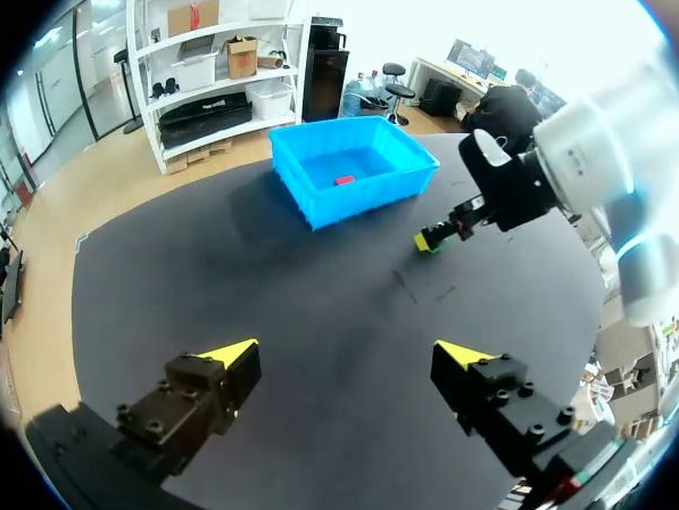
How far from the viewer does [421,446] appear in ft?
0.611

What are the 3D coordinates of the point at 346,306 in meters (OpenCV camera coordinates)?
(0.008, 0.059, 0.270)

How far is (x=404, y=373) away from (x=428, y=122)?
276.1 centimetres

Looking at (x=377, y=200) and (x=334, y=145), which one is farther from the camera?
(x=334, y=145)

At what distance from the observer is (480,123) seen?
1.378 metres

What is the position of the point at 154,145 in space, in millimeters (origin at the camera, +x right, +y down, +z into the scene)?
(-1274, -752, 1142)

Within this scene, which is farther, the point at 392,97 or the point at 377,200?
the point at 392,97

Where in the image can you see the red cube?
(344, 180)

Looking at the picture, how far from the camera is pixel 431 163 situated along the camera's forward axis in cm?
34.9

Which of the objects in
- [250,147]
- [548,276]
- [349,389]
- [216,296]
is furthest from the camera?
[250,147]

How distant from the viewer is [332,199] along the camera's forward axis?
28.6 centimetres

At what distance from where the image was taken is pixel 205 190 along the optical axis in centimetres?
34.2

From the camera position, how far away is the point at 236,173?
1.217 ft

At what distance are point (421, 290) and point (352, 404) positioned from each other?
0.537ft

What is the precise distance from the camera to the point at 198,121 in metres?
1.266

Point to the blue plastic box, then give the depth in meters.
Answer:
(311,194), 0.266 meters

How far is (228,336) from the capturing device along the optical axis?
0.232 meters

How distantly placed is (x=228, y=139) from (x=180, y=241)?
1619 mm

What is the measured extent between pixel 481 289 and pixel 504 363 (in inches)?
11.10
